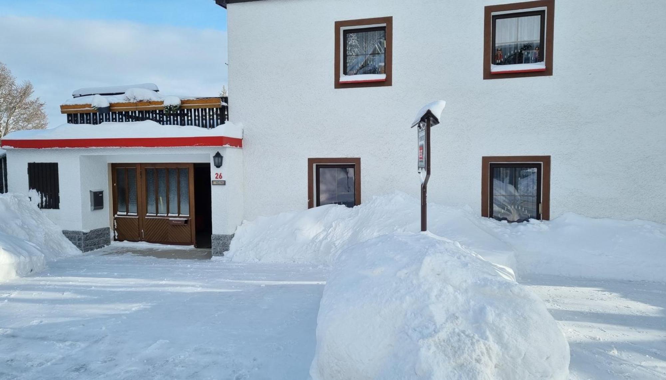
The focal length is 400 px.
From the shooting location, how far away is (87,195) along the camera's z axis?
948cm

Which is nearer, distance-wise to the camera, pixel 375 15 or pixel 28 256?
pixel 28 256

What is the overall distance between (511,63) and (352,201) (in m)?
4.49

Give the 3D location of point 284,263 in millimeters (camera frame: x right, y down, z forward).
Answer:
(-970, 1460, 7863)

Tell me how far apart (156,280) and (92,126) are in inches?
179

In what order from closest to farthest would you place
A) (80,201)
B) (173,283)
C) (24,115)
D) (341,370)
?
(341,370) → (173,283) → (80,201) → (24,115)

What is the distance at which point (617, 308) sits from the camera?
16.8 ft

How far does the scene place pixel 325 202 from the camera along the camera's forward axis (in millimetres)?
9219

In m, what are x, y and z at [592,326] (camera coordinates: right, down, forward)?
(2.98, 1.56, 4.54)

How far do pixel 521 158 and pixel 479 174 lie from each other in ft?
2.88

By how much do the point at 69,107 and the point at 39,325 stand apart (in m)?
6.88

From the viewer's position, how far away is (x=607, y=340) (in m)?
4.18

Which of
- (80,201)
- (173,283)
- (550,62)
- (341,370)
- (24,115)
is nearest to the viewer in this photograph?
(341,370)

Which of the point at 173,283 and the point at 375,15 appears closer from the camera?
the point at 173,283

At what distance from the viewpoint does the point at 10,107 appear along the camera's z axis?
95.1ft

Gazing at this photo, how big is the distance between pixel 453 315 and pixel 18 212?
9.79 m

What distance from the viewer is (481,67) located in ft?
26.6

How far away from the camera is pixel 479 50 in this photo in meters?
8.12

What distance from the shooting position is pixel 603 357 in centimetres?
379

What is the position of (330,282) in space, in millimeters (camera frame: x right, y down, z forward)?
(-28, 903, 3852)

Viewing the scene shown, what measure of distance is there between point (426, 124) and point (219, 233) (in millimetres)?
5374

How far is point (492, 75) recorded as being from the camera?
318 inches
